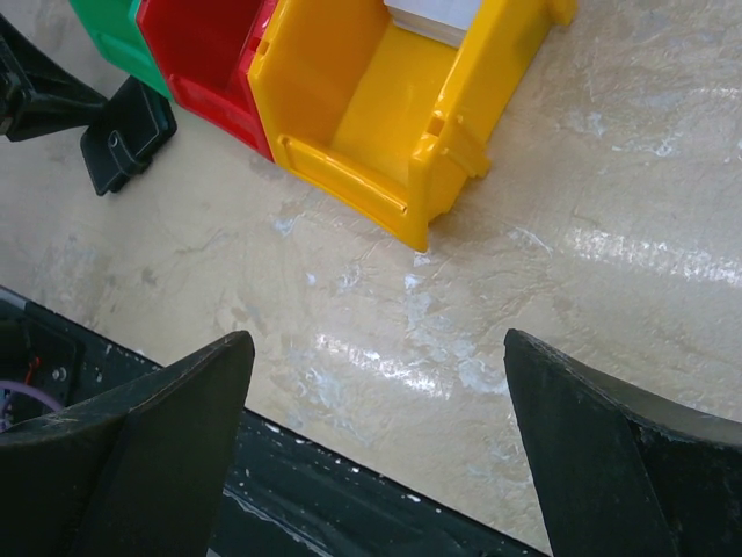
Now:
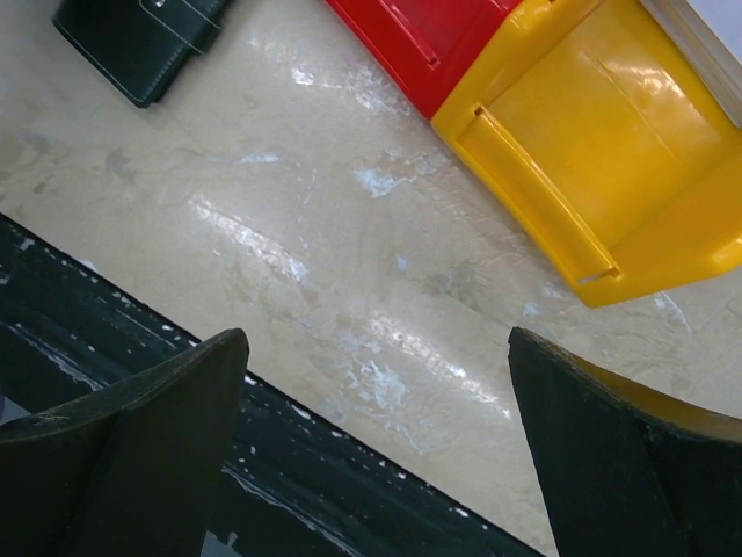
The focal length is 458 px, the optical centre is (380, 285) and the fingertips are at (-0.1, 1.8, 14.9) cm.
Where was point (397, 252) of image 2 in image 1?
[306, 271]
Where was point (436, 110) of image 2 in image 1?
[271, 154]
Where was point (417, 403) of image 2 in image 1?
[352, 395]
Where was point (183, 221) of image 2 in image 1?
[183, 300]
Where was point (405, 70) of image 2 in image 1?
[251, 138]
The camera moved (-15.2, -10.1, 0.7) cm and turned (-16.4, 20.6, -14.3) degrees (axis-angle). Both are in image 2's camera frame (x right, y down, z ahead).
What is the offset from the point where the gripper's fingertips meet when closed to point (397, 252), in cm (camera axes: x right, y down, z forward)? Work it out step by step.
In image 1: (306, 271)
Lens distortion: small
Corrected for the turn = (306, 271) rotated by (16.4, -20.6, 14.3) degrees = (133, 77)
Disparity in x = 133 - 397 = -264 px
Pixels from centre = 133 - 380 = -247 px
Depth = (focal length · move right - pixels from centre · move ahead) / disparity = (458 · (-15.2) - (-247) · 0.7) / (-264) = (-6961.6 - (-172.9)) / (-264) = -6788.7 / (-264) = 25.7 cm
Right of the camera = (x - centre x) · depth / focal length = (397 - 380) · 25.7 / 458 = 1.0 cm
Down from the camera = (y - centre y) · depth / focal length = (252 - 285) · 25.7 / 458 = -1.9 cm
Offset = (right, down, depth) - fingertips = (1.0, -1.9, 25.7) - (-0.1, 1.8, 14.9) = (1.1, -3.7, 10.8) cm
Is that point where the fingertips would close? no
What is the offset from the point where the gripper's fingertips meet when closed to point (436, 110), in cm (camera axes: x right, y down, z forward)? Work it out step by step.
In image 1: (271, 154)
Lens distortion: small
Corrected for the turn = (271, 154) rotated by (16.4, -20.6, 14.3) degrees = (107, -103)
Disparity in x = 107 - 436 = -329 px
Pixels from centre = 107 - 380 = -273 px
Depth = (focal length · move right - pixels from centre · move ahead) / disparity = (458 · (-15.2) - (-273) · 0.7) / (-329) = (-6961.6 - (-191.1)) / (-329) = -6770.5 / (-329) = 20.6 cm
Right of the camera = (x - centre x) · depth / focal length = (436 - 380) · 20.6 / 458 = 2.5 cm
Down from the camera = (y - centre y) · depth / focal length = (110 - 285) · 20.6 / 458 = -7.9 cm
Offset = (right, down, depth) - fingertips = (2.5, -7.9, 20.6) - (-0.1, 1.8, 14.9) = (2.6, -9.7, 5.7) cm
Is that point where the fingertips would close? no
